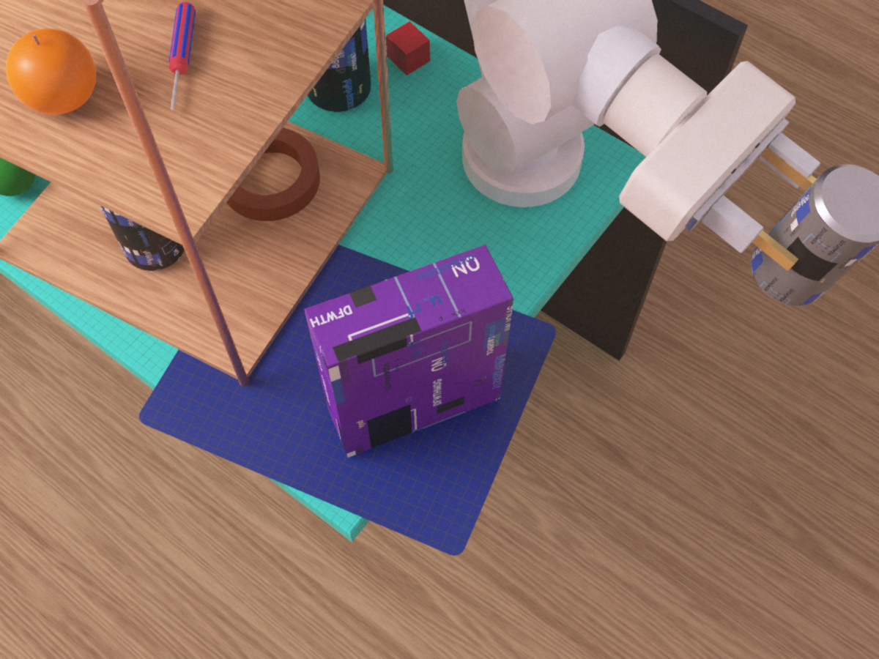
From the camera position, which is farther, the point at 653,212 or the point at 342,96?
the point at 342,96

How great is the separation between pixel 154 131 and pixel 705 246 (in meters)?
1.352

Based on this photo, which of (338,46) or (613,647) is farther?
(613,647)

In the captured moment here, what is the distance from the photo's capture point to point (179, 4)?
903mm

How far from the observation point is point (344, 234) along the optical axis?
3.679 ft

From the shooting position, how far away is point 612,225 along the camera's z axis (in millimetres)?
1553

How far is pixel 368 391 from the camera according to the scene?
88.9 cm

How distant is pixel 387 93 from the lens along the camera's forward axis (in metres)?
1.042

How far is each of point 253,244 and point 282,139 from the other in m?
0.129

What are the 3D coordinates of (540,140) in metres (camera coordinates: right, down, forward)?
(0.104, -0.196, 1.054)

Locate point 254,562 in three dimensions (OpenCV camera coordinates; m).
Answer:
(-0.307, 0.387, 1.687)

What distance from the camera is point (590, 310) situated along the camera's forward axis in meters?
1.788

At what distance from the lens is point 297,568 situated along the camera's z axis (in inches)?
66.26

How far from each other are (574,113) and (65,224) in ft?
1.855

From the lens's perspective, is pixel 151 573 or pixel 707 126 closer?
pixel 707 126

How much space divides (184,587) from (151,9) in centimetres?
104.6

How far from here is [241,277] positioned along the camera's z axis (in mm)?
1088
